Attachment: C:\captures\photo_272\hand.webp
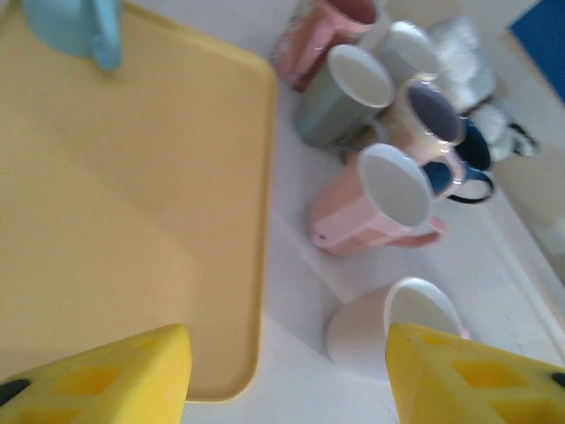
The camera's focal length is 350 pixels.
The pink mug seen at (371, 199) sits 11.0 in from the camera.
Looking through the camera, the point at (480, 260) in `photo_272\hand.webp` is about 19.6 in away.
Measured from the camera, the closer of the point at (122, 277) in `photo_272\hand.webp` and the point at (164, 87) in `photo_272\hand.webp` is the point at (122, 277) in `photo_272\hand.webp`.
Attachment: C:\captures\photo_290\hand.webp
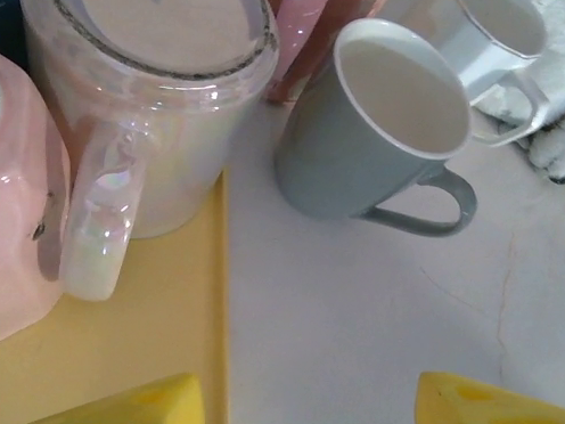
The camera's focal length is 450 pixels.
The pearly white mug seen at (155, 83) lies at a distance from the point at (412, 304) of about 8.6 in.
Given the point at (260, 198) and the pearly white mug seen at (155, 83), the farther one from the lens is the point at (260, 198).
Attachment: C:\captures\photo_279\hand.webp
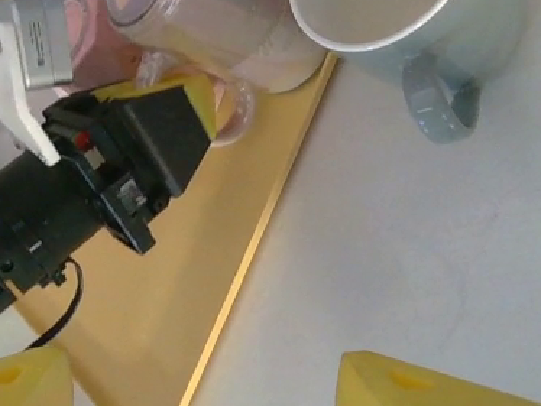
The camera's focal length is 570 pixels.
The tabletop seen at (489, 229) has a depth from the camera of 11.3 in.
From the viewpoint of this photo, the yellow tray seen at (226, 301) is 14.1 in away.
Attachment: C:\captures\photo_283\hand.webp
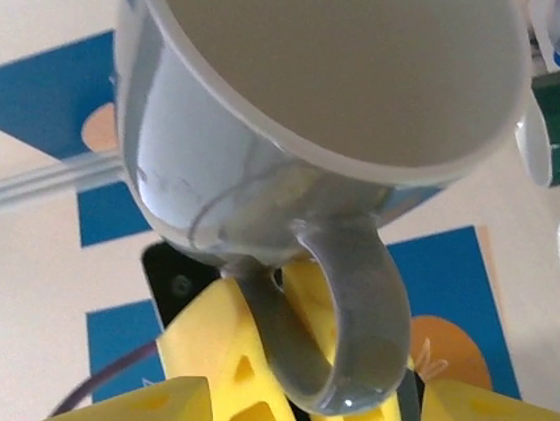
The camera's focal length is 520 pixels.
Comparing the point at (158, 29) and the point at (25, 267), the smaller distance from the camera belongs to the point at (158, 29).
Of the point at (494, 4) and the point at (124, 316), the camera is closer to the point at (494, 4).
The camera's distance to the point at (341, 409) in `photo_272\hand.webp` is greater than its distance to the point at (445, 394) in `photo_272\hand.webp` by 10.0 in.
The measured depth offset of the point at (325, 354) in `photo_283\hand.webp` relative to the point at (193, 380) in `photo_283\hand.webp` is 1.0 in.
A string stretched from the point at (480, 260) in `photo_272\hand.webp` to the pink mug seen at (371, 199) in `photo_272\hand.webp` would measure 12.4 in.
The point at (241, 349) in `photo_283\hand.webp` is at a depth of 4.4 in.
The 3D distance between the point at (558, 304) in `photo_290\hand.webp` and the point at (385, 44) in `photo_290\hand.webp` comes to 10.4 in.
